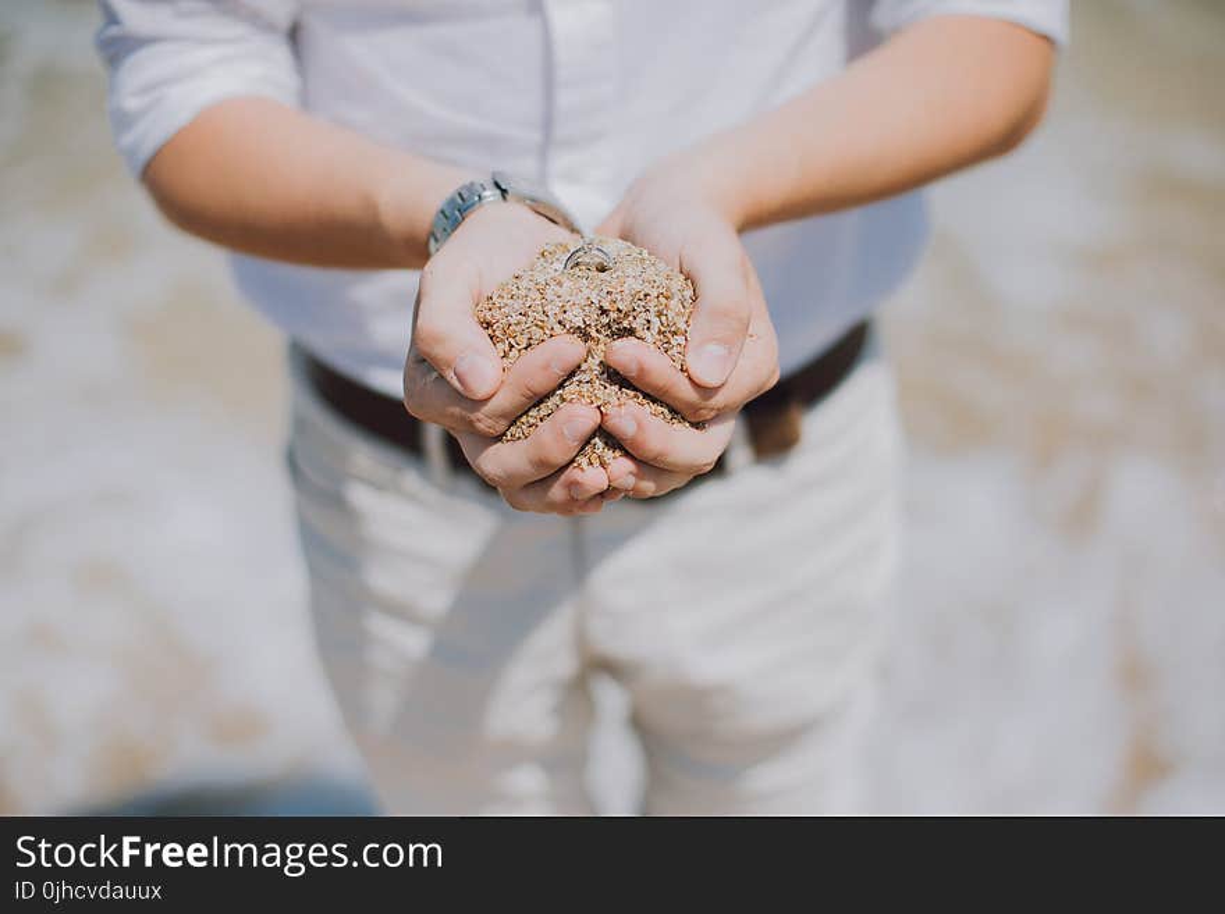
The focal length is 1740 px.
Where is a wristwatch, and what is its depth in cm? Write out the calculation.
Position in the image: (496, 195)
Opposite edges: (435, 214), (557, 199)
Size in pixels = sqrt((557 - 435)**2 + (214 - 199)**2) = 123 px
Actual size ~ 6.5 cm
Distance = focal length * actual size / size in pixels = 1740 * 6.5 / 123 = 92.0 cm
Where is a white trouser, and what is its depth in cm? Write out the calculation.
Position in the image: (615, 603)
Opposite edges: (319, 623), (883, 615)
Size in pixels = sqrt((883 - 319)**2 + (623 - 615)**2) = 564 px
Actual size ~ 36.8 cm
Distance = focal length * actual size / size in pixels = 1740 * 36.8 / 564 = 113.5 cm
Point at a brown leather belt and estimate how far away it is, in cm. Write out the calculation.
Position in the image: (760, 413)
Opposite edges: (334, 409), (852, 367)
Size in pixels = sqrt((852 - 334)**2 + (409 - 367)**2) = 520 px
Actual size ~ 32.1 cm
Distance = focal length * actual size / size in pixels = 1740 * 32.1 / 520 = 107.4 cm
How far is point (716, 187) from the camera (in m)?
0.922
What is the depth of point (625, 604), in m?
1.092
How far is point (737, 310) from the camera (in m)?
0.853
